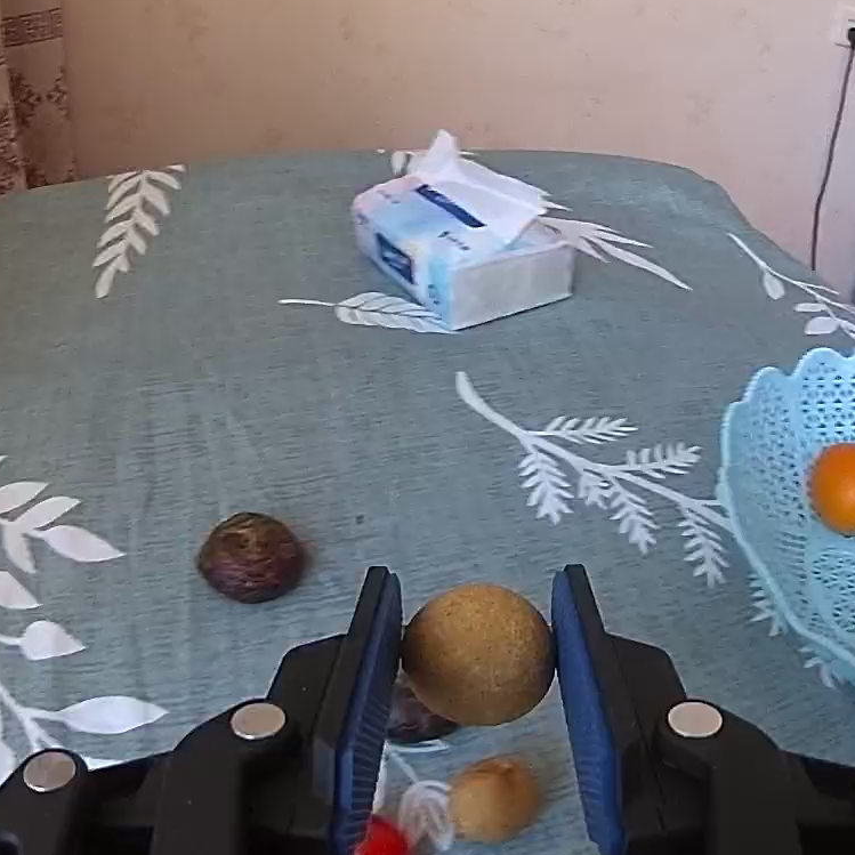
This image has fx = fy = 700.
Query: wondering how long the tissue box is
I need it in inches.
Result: 5.8
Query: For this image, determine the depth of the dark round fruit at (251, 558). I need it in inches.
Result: 9.8
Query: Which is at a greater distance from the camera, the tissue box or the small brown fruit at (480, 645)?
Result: tissue box
